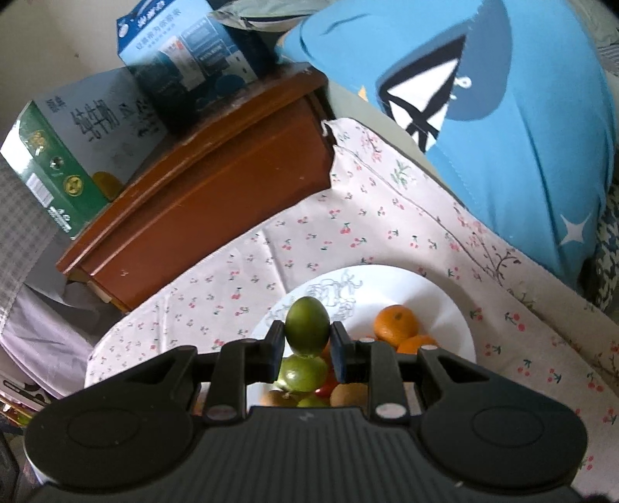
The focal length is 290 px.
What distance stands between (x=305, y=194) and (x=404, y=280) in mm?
220

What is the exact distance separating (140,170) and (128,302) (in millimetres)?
239

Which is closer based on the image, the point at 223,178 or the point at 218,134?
the point at 218,134

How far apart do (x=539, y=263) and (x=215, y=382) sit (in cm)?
16.5

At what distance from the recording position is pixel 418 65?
0.412ft

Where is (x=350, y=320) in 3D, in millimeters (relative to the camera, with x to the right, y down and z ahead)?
(41, 55, 255)

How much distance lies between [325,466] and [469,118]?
0.15 meters

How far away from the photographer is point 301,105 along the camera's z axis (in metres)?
0.33

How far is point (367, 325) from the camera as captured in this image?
244 mm

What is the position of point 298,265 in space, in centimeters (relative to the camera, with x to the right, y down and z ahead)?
(-0.9, 0.7, 33.8)

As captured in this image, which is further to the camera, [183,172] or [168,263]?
[168,263]

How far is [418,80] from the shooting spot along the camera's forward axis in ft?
0.44

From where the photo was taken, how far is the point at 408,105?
6.36 inches

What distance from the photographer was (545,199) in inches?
3.81

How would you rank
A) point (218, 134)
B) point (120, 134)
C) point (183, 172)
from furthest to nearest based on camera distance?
point (120, 134), point (183, 172), point (218, 134)

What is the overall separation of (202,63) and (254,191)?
0.30 meters

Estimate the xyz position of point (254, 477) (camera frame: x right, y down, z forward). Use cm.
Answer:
(-0.9, 3.7, 3.8)

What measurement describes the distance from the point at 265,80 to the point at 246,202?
19.1cm

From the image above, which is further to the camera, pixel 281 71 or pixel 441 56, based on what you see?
pixel 281 71

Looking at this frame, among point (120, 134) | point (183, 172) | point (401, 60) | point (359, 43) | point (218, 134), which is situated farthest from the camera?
point (120, 134)

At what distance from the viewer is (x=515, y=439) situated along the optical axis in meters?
0.04

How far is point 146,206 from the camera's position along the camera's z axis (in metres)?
0.35

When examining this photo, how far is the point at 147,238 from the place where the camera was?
1.255 feet
